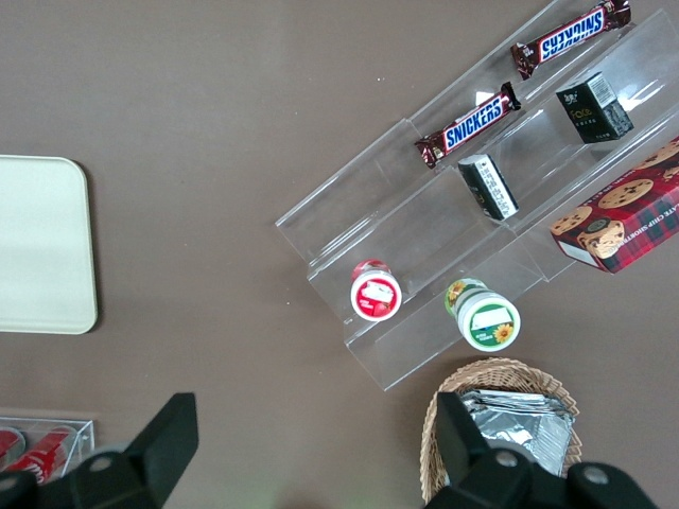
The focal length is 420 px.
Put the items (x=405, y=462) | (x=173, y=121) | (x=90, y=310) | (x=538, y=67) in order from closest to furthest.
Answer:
(x=538, y=67) → (x=173, y=121) → (x=90, y=310) → (x=405, y=462)

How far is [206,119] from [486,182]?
14.81 inches

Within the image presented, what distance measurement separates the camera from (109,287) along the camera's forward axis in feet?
2.031

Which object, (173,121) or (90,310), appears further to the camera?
(90,310)

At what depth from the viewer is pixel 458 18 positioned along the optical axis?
21.59 inches

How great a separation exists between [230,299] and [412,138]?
1.140 feet

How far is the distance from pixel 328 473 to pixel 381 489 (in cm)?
8.9

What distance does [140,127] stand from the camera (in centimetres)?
57.4

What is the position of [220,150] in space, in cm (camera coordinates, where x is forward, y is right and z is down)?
(57.8, -17.3, -13.9)

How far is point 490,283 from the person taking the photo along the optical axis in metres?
0.532

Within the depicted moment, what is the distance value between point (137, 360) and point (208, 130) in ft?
1.183

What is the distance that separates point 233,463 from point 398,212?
1.549 ft

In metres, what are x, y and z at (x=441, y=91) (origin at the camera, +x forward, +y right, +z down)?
(0.563, 0.128, -0.213)

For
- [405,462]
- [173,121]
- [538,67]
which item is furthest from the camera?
[405,462]

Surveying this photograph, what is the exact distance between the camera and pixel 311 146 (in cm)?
57.9

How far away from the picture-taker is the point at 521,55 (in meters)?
0.522

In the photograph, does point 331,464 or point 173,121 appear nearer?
point 173,121

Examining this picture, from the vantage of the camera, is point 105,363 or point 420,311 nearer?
point 420,311

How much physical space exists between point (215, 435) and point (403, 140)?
530 millimetres

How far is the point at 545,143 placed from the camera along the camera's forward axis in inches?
22.77

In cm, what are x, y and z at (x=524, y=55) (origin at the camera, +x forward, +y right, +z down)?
(51.8, 21.8, -24.0)

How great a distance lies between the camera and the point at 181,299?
622 mm

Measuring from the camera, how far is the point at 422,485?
0.613m
